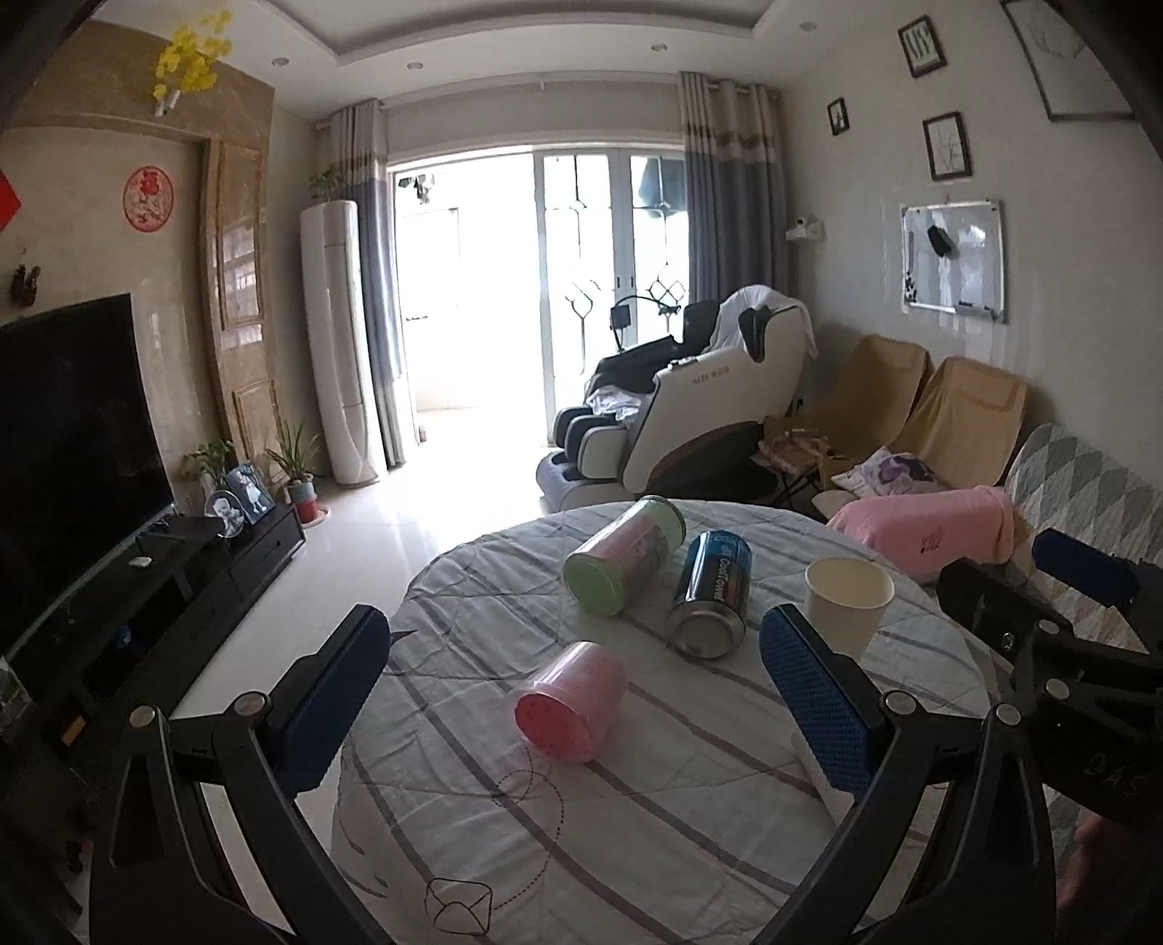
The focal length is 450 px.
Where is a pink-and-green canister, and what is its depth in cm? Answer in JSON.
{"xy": [624, 557], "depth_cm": 37.6}
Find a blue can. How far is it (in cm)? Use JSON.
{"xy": [711, 593], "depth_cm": 32.1}
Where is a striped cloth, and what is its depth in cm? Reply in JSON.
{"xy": [655, 815], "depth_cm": 20.7}
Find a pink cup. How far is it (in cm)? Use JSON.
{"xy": [573, 700], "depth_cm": 23.6}
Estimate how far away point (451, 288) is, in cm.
289.6
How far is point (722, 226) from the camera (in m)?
2.229
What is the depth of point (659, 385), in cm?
166.8
